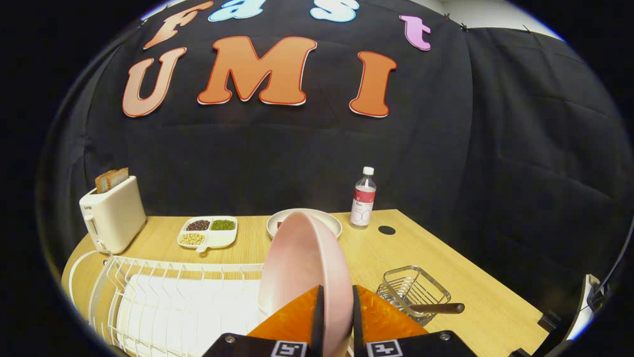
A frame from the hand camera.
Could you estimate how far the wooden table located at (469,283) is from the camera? 315 mm
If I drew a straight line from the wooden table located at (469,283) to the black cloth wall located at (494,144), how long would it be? 760 mm
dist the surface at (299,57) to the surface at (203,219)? 653 mm
